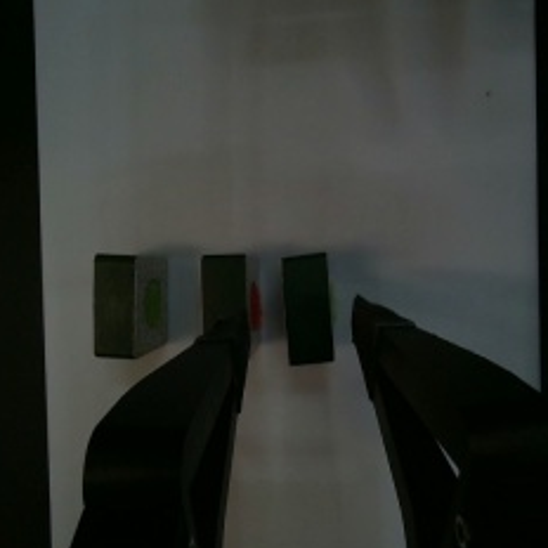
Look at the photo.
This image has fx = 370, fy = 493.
what is distance between pixel (364,147) and the board at (286,119)
Use meters. A rough figure will do. Format: JSON
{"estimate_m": 0.04}

what is distance of pixel (53,272) to the camera
Use meters. A rough figure will do. Format: JSON
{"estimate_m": 0.21}

Distance from camera to pixel (17,475) minus distance to pixel (497,180): what is it in meters? A rough figure will do. Format: JSON
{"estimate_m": 0.03}

What's the camera depth reading for the board at (286,119) in meters? A rough figure will do. Format: JSON
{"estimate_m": 0.19}

